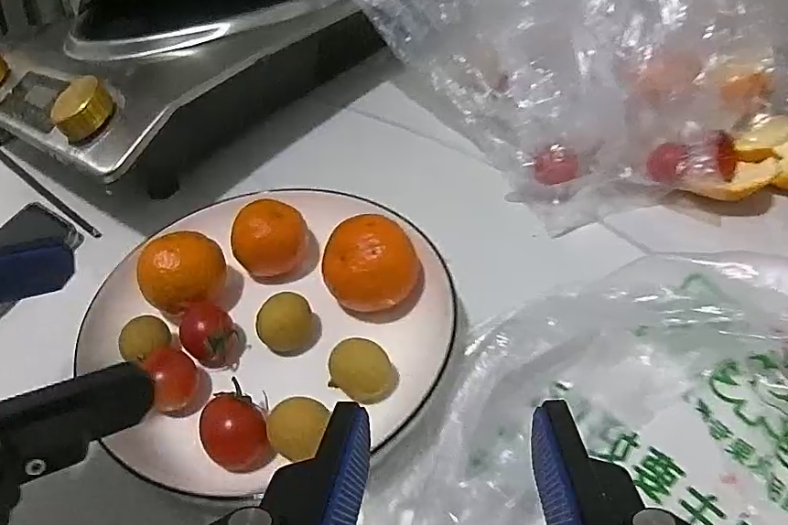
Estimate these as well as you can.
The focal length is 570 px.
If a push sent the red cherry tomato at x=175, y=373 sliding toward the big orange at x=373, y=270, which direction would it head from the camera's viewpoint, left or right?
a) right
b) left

a) right

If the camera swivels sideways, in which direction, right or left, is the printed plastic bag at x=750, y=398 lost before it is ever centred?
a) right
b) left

b) left

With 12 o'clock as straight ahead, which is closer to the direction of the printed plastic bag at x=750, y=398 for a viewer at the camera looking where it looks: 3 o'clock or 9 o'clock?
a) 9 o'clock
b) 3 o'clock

b) 3 o'clock

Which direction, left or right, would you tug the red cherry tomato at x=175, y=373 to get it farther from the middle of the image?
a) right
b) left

b) left

